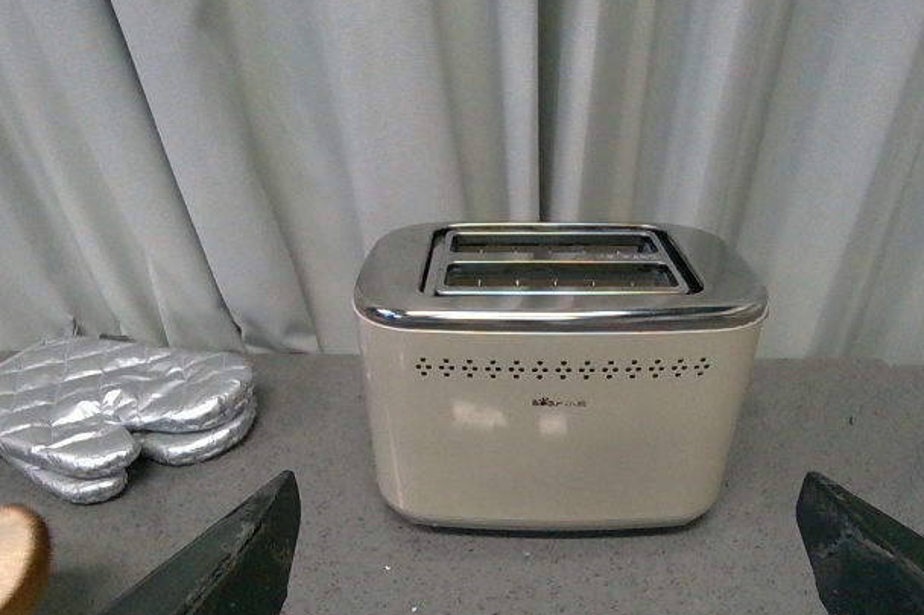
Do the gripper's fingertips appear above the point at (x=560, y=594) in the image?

Yes.

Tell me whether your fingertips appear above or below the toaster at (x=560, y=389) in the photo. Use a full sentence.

The fingertips appear below the toaster at (x=560, y=389) in the photo.

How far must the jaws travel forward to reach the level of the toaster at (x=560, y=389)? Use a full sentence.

Moving straight along its axis, the tool tip reaches the level of the toaster at (x=560, y=389) after 22.2 cm.

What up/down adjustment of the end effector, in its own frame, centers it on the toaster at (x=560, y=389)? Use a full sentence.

The TCP, moving up or down in the tool frame to center on the toaster at (x=560, y=389), needs to go 12.8 cm down.

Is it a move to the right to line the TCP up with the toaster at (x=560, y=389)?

Yes.

